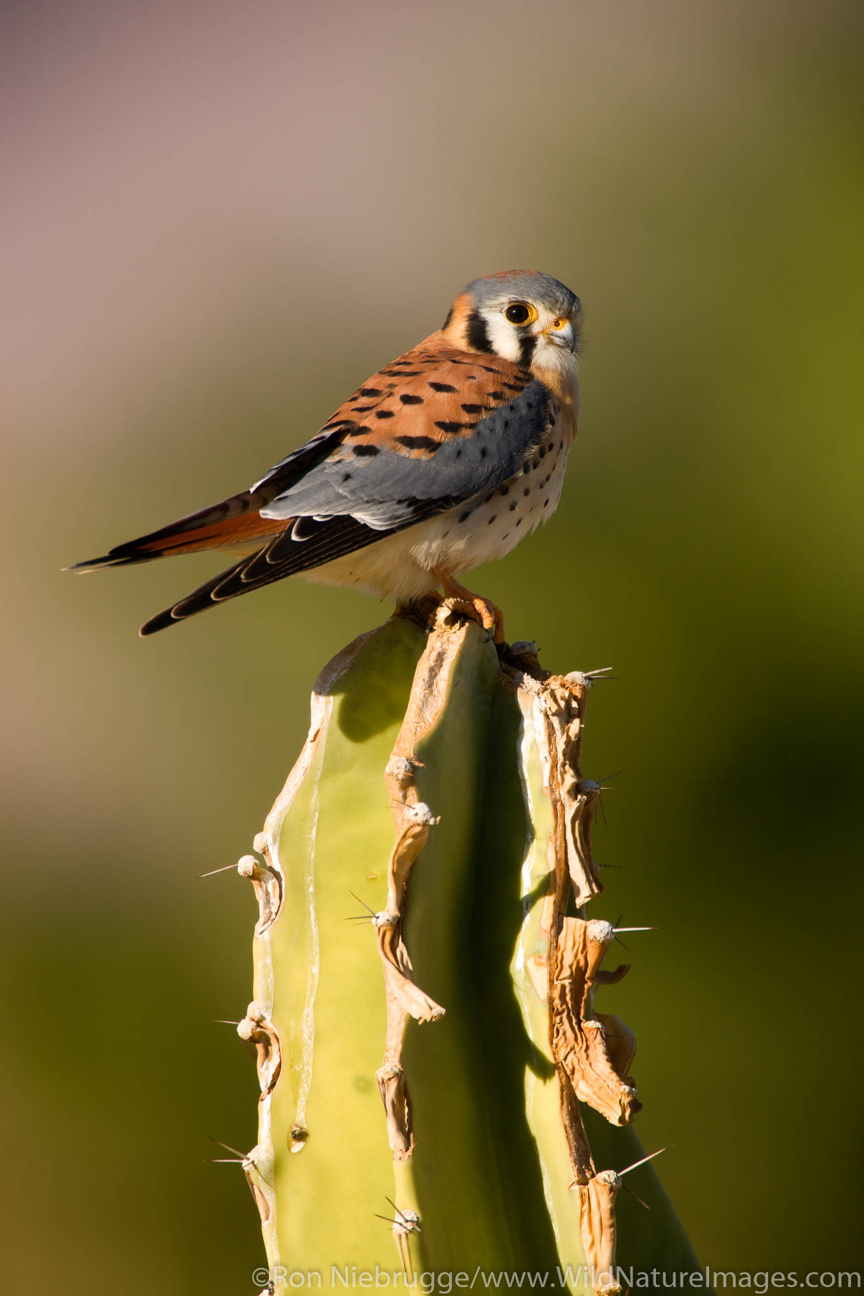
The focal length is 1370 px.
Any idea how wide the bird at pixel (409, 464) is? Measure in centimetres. 10.6
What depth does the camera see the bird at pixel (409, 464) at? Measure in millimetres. 497
